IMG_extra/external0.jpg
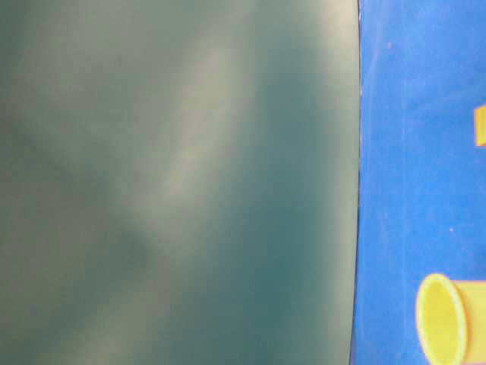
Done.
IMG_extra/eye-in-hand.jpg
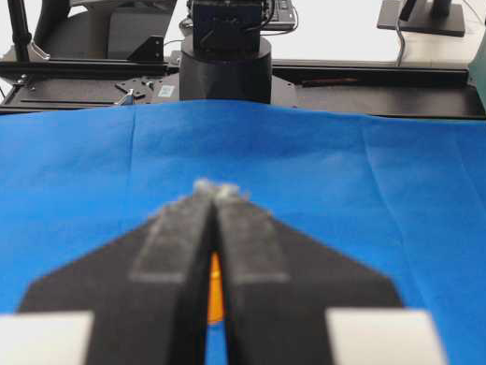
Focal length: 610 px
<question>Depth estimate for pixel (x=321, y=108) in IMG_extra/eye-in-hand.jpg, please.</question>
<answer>89 cm.</answer>
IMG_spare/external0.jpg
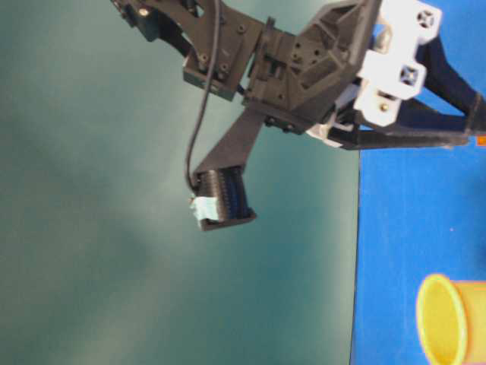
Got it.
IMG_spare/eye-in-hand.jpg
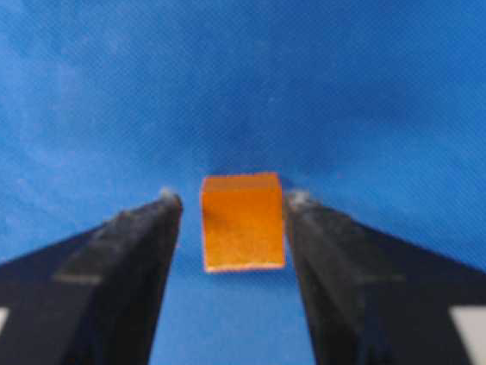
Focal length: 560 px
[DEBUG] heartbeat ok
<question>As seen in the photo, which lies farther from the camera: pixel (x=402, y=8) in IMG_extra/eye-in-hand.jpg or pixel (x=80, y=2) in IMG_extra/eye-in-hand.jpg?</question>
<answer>Pixel (x=80, y=2) in IMG_extra/eye-in-hand.jpg.</answer>
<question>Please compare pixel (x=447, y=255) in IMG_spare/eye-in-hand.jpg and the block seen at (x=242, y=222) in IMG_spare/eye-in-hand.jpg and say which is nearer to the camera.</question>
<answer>The block seen at (x=242, y=222) in IMG_spare/eye-in-hand.jpg.</answer>
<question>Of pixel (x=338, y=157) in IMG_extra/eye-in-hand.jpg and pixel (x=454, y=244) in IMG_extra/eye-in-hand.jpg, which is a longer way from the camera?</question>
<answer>Pixel (x=338, y=157) in IMG_extra/eye-in-hand.jpg.</answer>
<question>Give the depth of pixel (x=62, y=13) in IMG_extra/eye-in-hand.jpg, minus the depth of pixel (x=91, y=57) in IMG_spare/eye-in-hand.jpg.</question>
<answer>149 cm.</answer>
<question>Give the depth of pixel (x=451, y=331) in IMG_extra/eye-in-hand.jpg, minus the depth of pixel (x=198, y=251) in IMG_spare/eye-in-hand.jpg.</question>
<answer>32 cm.</answer>
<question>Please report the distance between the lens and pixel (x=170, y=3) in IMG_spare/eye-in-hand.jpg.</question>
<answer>18 cm.</answer>
